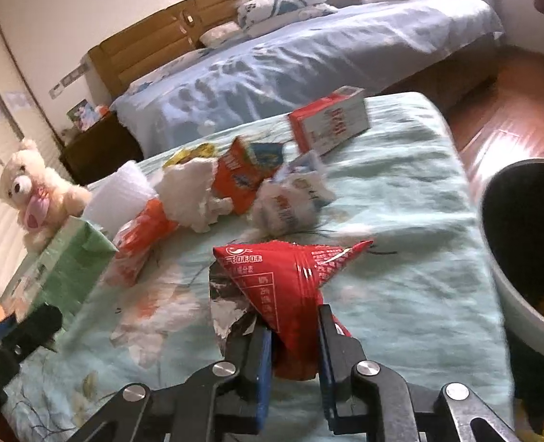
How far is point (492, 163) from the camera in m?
0.831

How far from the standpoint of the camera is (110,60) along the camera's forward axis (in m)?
1.918

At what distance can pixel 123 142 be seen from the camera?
2018 mm

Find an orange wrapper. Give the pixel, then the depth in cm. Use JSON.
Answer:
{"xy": [141, 233], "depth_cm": 27.1}

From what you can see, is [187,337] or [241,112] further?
[241,112]

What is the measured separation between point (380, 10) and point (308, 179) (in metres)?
1.017

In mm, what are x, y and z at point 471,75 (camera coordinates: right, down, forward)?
(926, -710, 1051)

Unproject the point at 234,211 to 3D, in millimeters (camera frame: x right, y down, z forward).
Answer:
(-36, -10, 284)

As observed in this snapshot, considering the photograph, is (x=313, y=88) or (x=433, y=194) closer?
(x=433, y=194)

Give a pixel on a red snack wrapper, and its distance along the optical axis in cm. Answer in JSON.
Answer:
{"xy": [285, 286], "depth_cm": 10.4}

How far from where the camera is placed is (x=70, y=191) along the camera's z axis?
493 mm

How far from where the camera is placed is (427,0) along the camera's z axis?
102.0cm

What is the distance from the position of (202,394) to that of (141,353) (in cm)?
16.8

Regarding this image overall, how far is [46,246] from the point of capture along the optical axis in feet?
1.591

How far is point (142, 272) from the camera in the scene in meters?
0.275

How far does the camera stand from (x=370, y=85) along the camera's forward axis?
0.734m

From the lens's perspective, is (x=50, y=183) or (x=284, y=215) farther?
(x=50, y=183)

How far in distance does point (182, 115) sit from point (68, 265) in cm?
49.7

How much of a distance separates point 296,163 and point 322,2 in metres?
1.859

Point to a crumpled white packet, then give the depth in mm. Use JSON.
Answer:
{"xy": [290, 204], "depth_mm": 205}
